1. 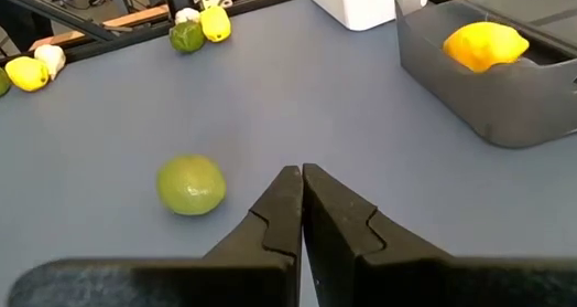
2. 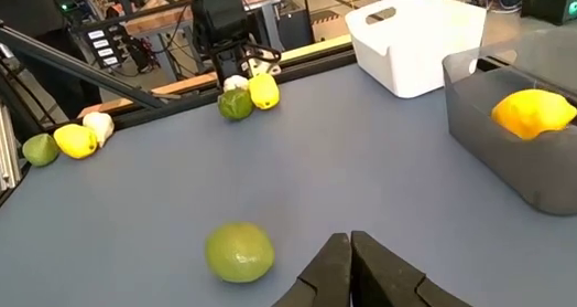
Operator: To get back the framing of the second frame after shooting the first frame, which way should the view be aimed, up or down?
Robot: up
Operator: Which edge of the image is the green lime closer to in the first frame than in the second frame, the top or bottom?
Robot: top
